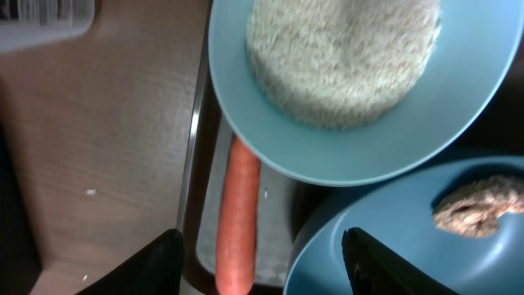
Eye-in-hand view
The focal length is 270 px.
[INFO] Wrist camera up/down from the gripper axis toward the blue plate at x=476, y=265: Down.
[INFO] the blue plate at x=476, y=265 left or right of hand: Right.
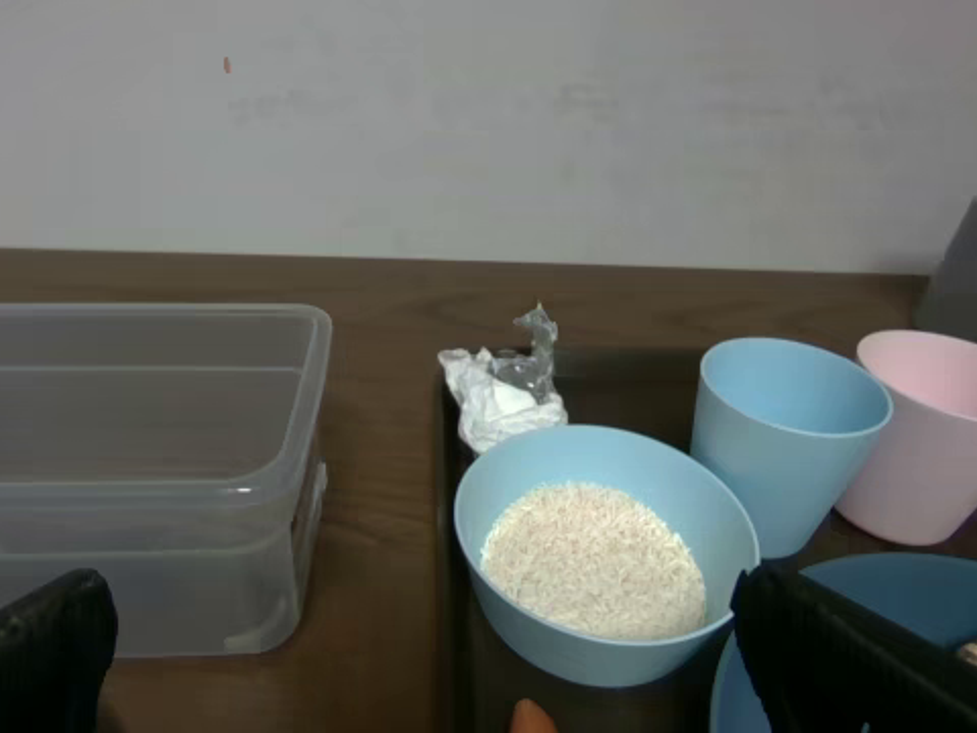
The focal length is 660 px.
[INFO] Wrist camera up/down from the gripper axis toward the blue plate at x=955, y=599: Down.
[INFO] the blue plate left or right of hand: Right.
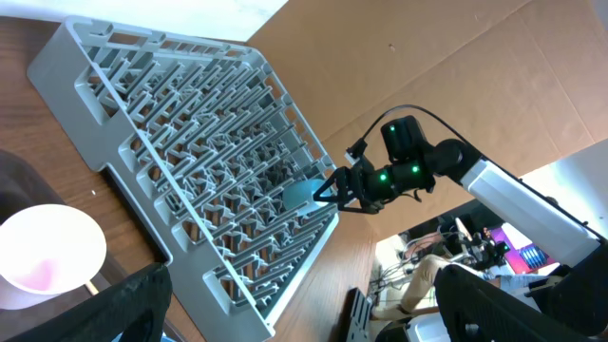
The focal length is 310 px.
[INFO] the pink cup left or right of hand: Left.
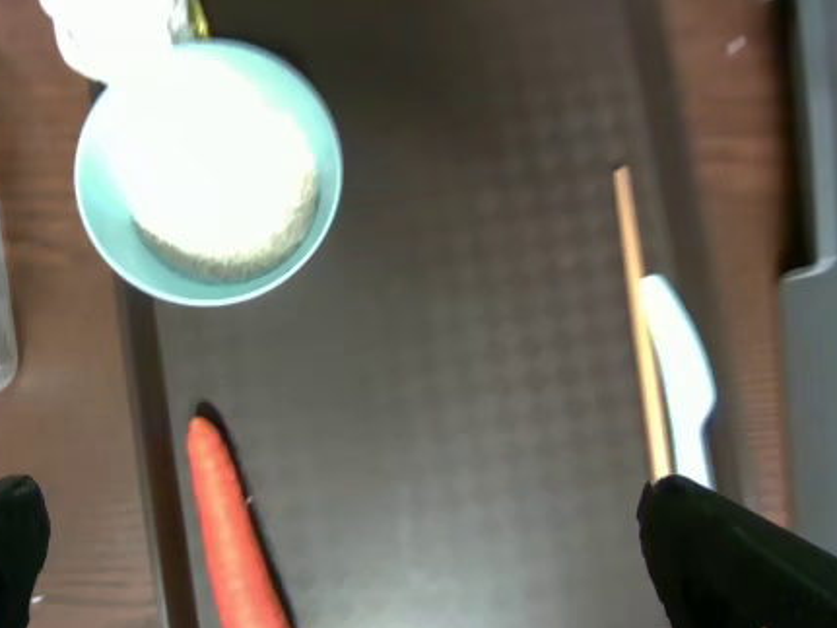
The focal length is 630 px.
[INFO] the orange carrot left or right of hand: Left.
